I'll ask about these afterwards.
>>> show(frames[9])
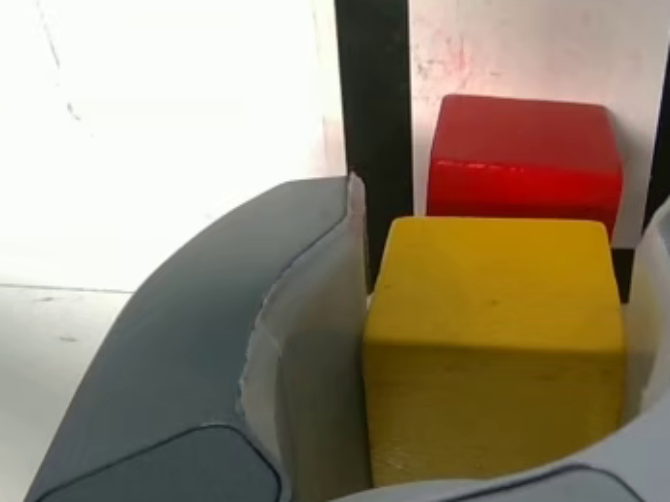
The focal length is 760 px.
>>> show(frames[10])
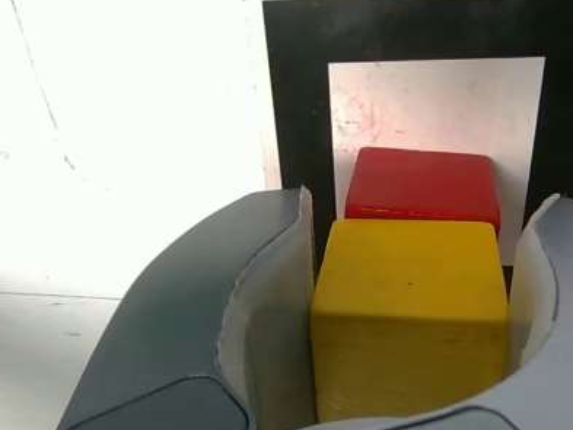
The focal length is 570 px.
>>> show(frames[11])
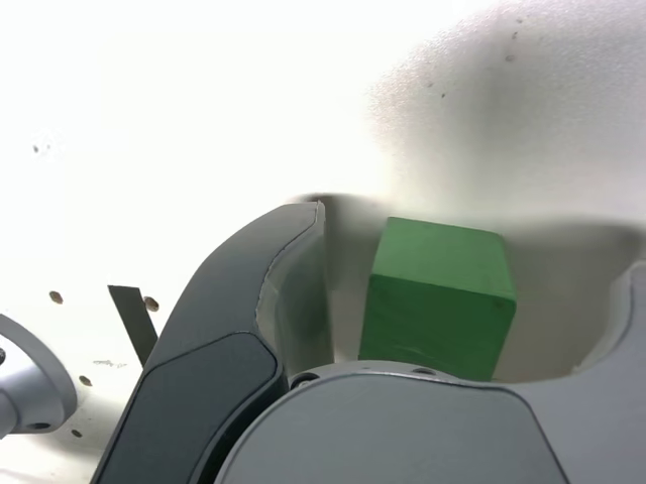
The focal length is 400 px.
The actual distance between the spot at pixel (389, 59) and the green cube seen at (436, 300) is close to 73 millimeters.
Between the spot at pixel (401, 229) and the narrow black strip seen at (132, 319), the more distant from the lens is the narrow black strip seen at (132, 319).
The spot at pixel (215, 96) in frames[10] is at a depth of 184 millimeters.
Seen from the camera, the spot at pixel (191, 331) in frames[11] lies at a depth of 76 millimeters.
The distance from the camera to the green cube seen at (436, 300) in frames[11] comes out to 108 millimeters.
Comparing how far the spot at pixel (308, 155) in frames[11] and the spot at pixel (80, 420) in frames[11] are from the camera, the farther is the spot at pixel (80, 420) in frames[11].
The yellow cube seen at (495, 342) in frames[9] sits 115 millimeters from the camera.
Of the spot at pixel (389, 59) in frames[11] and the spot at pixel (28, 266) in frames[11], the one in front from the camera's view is the spot at pixel (389, 59) in frames[11].
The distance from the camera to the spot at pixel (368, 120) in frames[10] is 177 millimeters.
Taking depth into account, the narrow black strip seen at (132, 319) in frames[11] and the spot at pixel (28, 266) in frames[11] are 65 millimeters apart.
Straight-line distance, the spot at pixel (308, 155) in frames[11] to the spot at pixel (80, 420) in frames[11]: 267 millimeters.
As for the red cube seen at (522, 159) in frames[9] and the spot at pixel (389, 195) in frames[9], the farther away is the spot at pixel (389, 195) in frames[9].
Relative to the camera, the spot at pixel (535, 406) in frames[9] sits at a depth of 117 millimeters.
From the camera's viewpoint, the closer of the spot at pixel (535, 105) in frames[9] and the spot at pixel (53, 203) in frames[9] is the spot at pixel (535, 105) in frames[9].
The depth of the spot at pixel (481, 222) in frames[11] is 135 millimeters.
